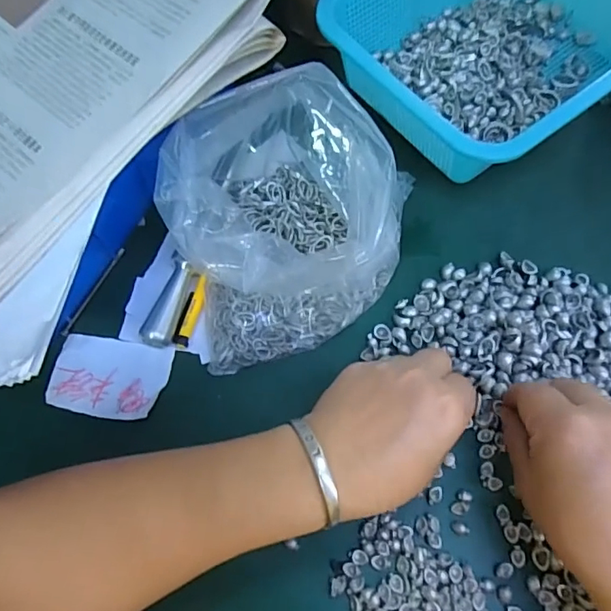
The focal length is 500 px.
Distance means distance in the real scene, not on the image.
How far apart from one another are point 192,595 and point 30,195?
0.789 feet

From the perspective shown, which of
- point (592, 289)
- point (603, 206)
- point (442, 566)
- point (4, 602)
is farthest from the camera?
point (603, 206)

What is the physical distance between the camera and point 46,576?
0.21 meters

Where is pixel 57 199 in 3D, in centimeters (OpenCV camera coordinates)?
(-13.3, -5.7, 26.8)

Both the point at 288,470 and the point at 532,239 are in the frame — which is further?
the point at 532,239

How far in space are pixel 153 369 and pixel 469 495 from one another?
0.720ft

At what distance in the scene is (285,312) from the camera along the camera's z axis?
1.112 feet

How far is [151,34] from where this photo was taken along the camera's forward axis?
29.5 cm

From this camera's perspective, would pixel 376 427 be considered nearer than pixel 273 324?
Yes

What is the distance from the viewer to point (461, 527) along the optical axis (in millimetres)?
302

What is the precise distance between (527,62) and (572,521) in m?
0.37

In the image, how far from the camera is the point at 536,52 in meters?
0.43

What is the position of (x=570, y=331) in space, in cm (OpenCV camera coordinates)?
(17.7, 1.7, 33.5)

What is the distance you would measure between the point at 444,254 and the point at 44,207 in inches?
10.40

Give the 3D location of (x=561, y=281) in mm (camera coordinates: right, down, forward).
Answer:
(183, -17, 360)

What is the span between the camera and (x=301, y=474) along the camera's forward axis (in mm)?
242

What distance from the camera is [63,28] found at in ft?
1.00

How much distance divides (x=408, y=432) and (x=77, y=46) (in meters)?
0.29

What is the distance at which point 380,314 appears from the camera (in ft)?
1.17

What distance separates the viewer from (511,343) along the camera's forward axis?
0.33m

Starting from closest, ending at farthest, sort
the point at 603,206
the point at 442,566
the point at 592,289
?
the point at 442,566
the point at 592,289
the point at 603,206

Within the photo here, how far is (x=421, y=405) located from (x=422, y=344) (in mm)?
98

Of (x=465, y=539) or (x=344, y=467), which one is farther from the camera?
(x=465, y=539)
